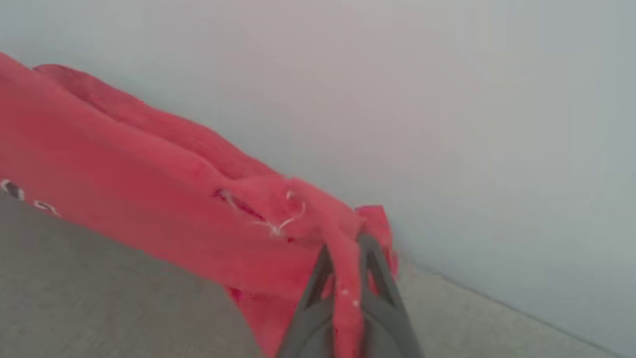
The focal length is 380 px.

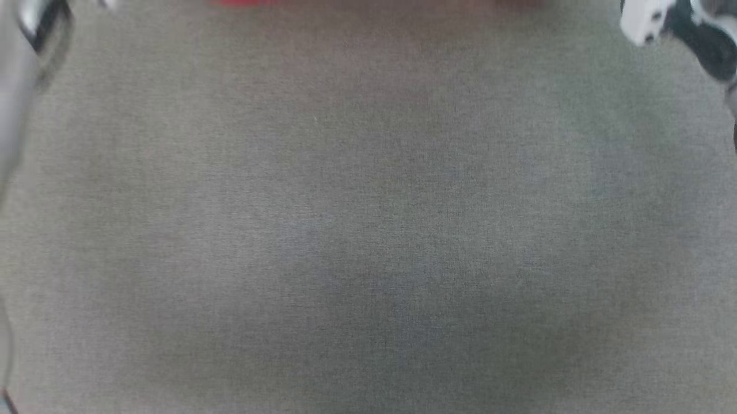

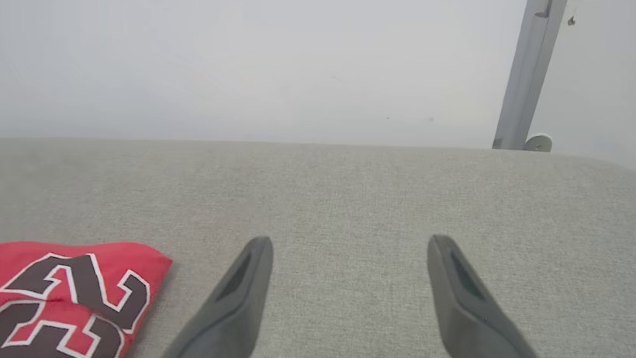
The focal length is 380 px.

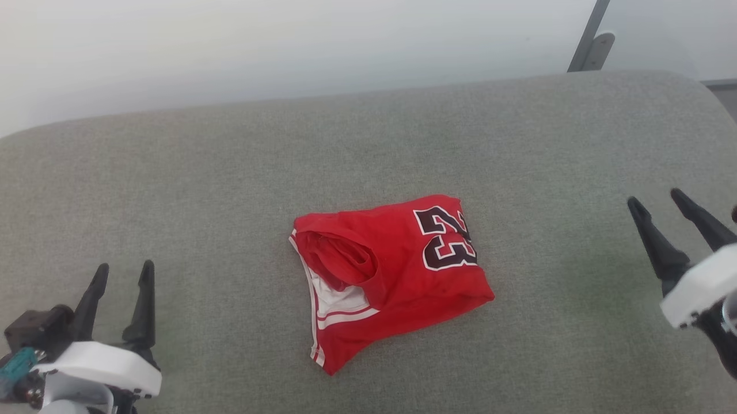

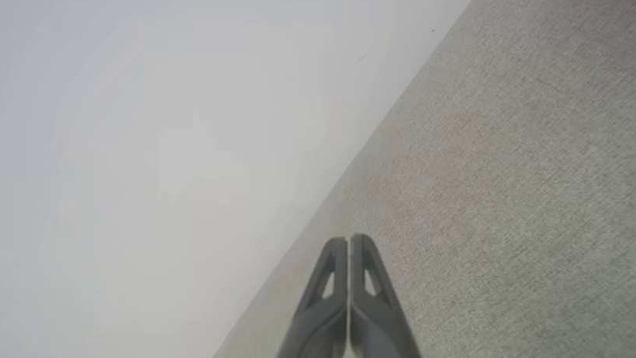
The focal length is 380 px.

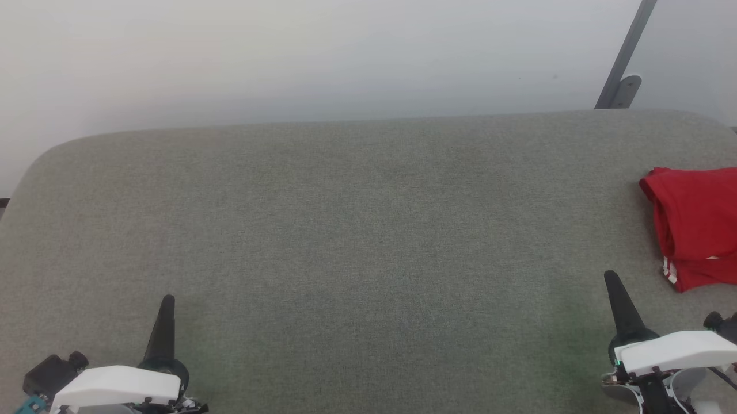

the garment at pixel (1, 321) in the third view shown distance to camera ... 22.1 centimeters
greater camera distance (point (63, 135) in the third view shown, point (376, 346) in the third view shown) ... point (63, 135) in the third view shown
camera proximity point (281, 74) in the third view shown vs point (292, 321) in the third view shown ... point (292, 321) in the third view shown
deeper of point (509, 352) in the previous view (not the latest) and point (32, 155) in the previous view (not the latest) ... point (32, 155) in the previous view (not the latest)
